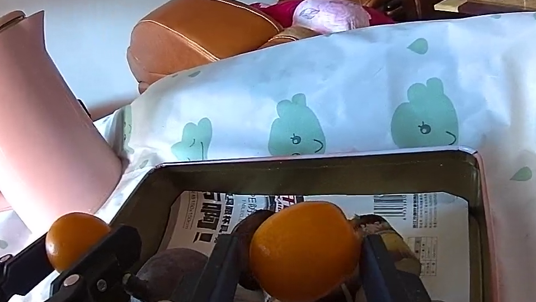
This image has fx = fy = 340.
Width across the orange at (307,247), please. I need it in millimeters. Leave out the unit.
36
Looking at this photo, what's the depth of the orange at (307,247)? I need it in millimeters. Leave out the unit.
106
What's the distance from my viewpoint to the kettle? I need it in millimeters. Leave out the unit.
230
